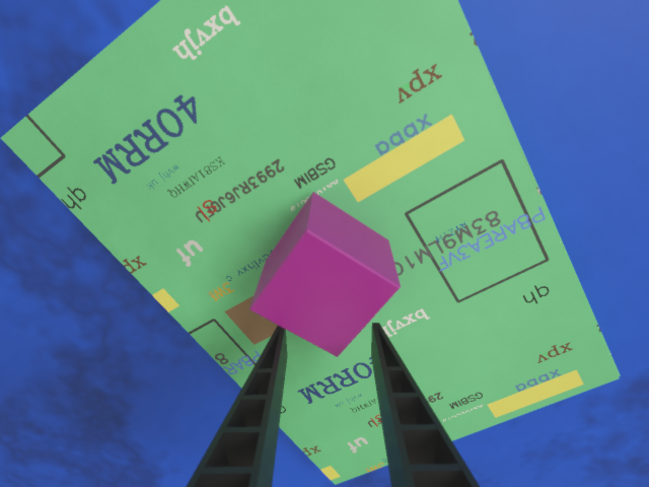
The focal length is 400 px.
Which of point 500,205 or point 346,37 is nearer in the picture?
point 346,37

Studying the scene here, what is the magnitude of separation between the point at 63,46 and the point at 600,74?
0.186 metres

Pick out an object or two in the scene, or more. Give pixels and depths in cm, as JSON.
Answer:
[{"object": "cube", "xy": [326, 277], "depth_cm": 12.0}, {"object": "book", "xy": [359, 133], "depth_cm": 13.4}]

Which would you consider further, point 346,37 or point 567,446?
point 567,446

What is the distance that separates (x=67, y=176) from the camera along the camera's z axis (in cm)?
14.4

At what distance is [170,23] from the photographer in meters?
0.122

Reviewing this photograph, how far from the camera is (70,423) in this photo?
225 millimetres

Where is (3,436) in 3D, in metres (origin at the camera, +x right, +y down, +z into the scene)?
(-0.185, 0.111, 0.232)

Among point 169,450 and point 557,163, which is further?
point 169,450

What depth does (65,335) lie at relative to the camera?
0.647 ft

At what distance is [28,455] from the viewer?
23.8 centimetres

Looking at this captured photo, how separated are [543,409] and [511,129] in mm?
154

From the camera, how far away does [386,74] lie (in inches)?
4.97

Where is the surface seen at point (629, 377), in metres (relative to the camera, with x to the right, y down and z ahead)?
(0.149, 0.066, 0.198)

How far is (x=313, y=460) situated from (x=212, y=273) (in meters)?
0.117

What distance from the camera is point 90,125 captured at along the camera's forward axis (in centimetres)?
13.6

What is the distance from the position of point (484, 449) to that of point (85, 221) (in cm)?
22.8

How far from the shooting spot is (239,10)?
0.120 meters
